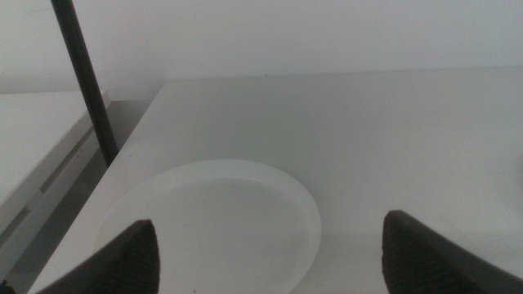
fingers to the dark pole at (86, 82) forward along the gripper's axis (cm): 30
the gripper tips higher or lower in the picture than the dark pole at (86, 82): lower
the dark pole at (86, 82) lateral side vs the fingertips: left
